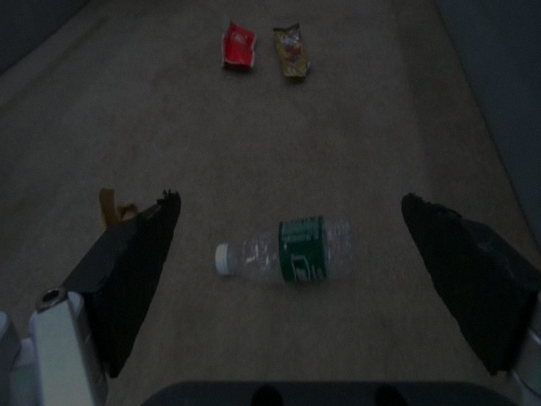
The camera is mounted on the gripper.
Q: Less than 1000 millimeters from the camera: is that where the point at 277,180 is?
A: yes
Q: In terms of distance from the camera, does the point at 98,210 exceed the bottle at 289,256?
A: yes
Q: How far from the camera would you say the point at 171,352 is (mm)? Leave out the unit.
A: 332
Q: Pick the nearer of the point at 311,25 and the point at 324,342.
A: point at 324,342
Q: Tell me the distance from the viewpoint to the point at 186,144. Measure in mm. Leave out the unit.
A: 547
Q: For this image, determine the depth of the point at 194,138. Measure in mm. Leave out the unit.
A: 555
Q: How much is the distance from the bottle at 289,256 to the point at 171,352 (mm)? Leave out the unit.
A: 168
